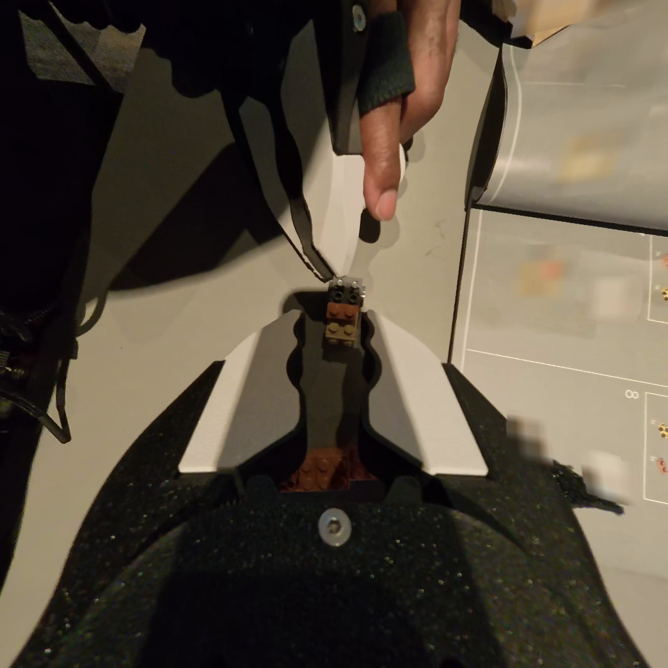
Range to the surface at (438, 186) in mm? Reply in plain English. The camera depth at the surface at (438, 186) is 180 millimetres.
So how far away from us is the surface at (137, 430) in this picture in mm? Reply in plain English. The distance from the camera to the surface at (137, 430) is 161 millimetres.
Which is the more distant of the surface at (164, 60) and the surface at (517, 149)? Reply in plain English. Of the surface at (164, 60) and the surface at (517, 149), the more remote from the camera is the surface at (164, 60).
